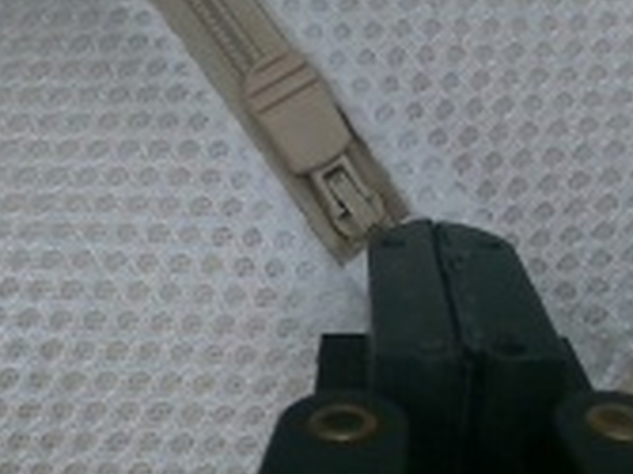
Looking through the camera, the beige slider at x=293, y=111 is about 5 inches away.
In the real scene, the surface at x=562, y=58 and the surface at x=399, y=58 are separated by 1 inch, point to point.
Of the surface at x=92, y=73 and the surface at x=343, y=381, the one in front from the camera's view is the surface at x=343, y=381.
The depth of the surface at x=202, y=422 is 4 inches.
